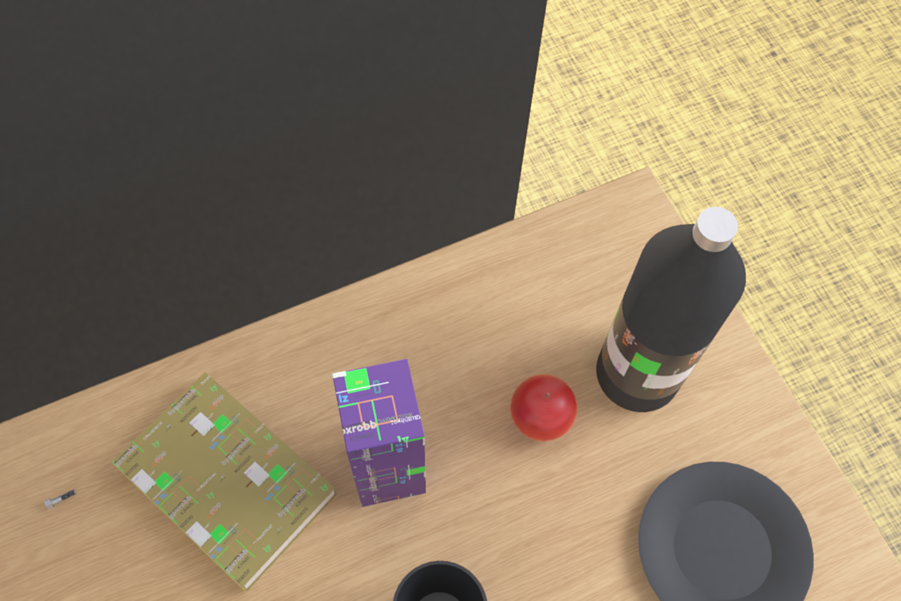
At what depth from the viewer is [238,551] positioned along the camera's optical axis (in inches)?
35.80

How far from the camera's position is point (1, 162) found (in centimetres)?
106.8

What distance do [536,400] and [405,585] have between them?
0.697 feet

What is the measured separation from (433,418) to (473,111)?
0.552 meters

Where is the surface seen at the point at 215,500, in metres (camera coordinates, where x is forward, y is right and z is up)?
(0.929, -0.222, -0.189)

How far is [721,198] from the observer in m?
1.896

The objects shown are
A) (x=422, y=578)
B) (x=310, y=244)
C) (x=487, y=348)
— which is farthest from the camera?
(x=310, y=244)

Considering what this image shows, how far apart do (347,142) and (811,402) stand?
954 millimetres

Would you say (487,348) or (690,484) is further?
(487,348)

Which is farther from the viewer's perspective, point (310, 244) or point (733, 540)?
point (310, 244)

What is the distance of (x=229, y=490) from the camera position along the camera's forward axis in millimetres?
933

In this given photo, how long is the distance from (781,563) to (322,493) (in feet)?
1.441

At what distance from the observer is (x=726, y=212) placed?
739 millimetres

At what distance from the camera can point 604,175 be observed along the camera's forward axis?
1.913m

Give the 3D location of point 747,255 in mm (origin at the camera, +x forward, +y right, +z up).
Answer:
(1845, 556, 85)

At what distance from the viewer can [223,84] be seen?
111.3 centimetres

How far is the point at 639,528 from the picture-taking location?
0.934 metres
